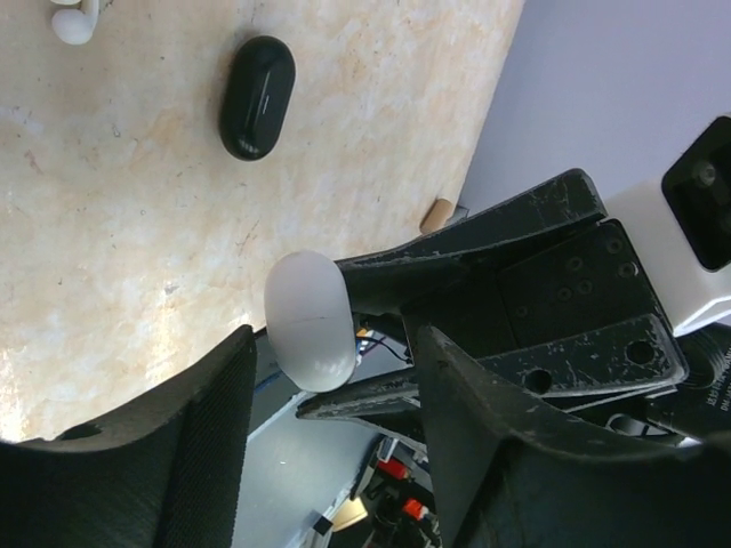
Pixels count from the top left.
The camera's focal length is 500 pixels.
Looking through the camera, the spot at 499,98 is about 73.9 cm away.
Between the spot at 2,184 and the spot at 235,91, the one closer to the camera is the spot at 2,184.
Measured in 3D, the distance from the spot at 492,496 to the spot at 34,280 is 21.9 cm.
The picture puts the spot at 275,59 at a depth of 25.8 cm.
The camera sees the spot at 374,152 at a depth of 45.0 cm.
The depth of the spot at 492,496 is 7.8 cm.
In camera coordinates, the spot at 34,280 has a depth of 21.3 cm.
